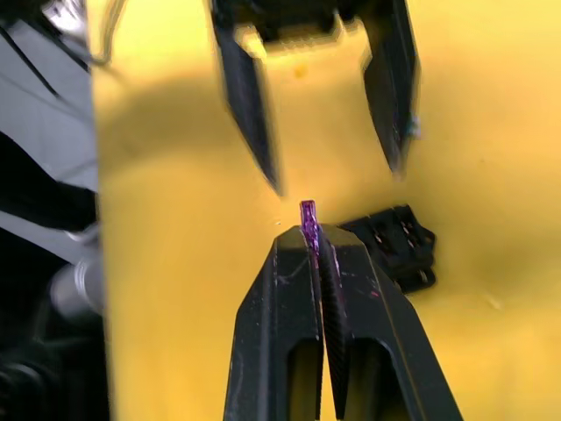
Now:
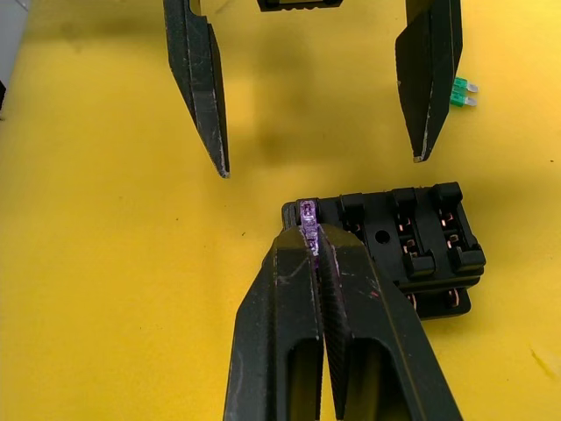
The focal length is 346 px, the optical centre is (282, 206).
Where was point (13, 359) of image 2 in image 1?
[170, 371]
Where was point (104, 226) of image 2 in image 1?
[199, 278]
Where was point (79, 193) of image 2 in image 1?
[176, 260]
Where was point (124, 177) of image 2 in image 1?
[202, 243]
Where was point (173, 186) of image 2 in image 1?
[236, 241]
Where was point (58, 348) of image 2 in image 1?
[194, 360]
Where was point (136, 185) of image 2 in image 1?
[212, 246]
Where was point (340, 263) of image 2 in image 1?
on the gripper
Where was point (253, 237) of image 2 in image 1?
hidden
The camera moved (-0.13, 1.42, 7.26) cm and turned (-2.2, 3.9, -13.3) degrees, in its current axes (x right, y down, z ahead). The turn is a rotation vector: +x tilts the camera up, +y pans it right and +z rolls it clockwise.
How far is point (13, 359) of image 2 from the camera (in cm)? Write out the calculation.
Same point in image 1: (170, 371)
Lens distortion: small
With the camera's turn undone = (170, 371) rotated by (2.2, -3.9, 13.3) degrees = (111, 326)
Shift in x = 111 - 13 = 98 px
Pixels from centre = 111 - 282 = -171 px
Depth = (focal length × move right - pixels from centre × move ahead) / shift = (346 × (-0.13) - (-171) × 7.26) / 98 = (-44.98 - (-1241.46)) / 98 = 1196.48 / 98 = 12.2 cm
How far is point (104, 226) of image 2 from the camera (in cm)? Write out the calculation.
Same point in image 1: (199, 278)
Lens distortion: small
With the camera's turn undone = (199, 278) rotated by (2.2, -3.9, 13.3) degrees = (161, 242)
Shift in x = 161 - 104 = 57 px
Pixels from centre = 161 - 282 = -121 px
Depth = (focal length × move right - pixels from centre × move ahead) / shift = (346 × (-0.13) - (-121) × 7.26) / 57 = (-44.98 - (-878.46)) / 57 = 833.48 / 57 = 14.6 cm
